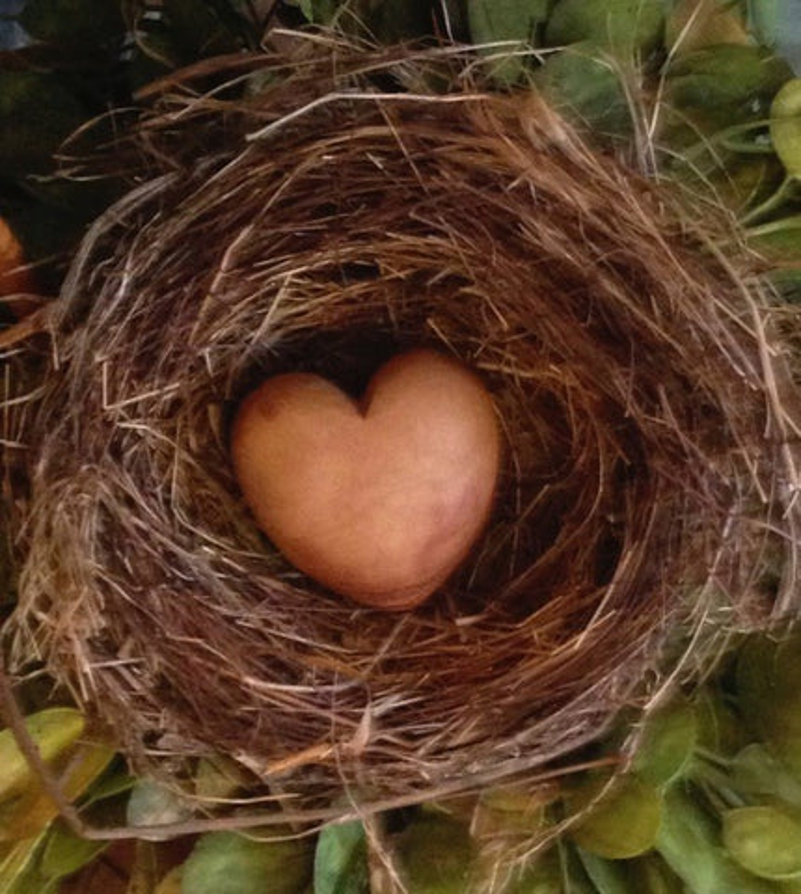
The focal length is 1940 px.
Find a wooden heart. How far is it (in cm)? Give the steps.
Position in the image: (371, 475)
Opposite edges: (237, 475), (496, 474)
Size in pixels = √((496 − 237)² + (475 − 474)²) = 259 px
True size ≈ 4.0 cm
Depth = focal length × true size / size in pixels = 1940 × 4.0 / 259 = 30.0 cm
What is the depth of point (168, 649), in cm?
28.5
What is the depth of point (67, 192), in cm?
28.8
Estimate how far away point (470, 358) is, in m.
0.316
